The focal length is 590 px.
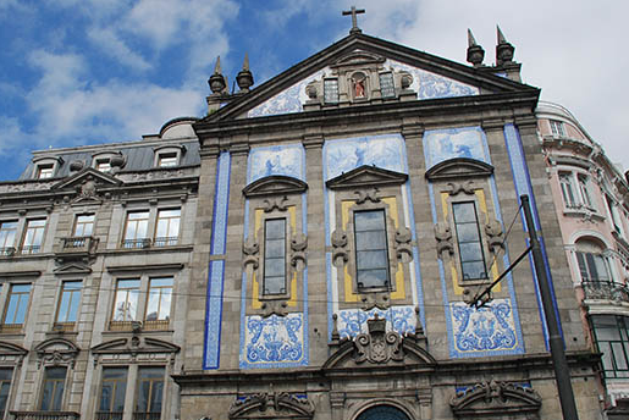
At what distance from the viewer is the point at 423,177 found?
2289cm

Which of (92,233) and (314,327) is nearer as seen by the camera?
(314,327)

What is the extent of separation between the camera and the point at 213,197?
2403cm

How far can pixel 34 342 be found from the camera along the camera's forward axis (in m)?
23.8

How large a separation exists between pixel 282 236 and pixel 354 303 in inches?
157

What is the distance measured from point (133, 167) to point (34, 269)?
692 cm

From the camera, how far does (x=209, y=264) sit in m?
22.5

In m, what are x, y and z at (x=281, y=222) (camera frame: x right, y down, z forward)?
(-1.30, 0.50, 23.02)

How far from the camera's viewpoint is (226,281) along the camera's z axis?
2204 centimetres

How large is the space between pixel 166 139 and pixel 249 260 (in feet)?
35.8

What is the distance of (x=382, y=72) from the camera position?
25.7 metres

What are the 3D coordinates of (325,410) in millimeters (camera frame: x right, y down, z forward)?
(360, 6649, 19338)

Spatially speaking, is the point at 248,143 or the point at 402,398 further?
the point at 248,143

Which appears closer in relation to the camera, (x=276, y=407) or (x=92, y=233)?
(x=276, y=407)

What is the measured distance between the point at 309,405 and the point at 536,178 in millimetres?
11863

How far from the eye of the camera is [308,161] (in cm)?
2397

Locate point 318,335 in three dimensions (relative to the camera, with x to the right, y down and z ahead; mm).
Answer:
(124, 4367, 20400)

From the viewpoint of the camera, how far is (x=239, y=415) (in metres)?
19.5

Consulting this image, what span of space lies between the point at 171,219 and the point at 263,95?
22.4 feet

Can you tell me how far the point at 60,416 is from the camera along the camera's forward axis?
21854 millimetres

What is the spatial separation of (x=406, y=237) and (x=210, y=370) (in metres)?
8.53
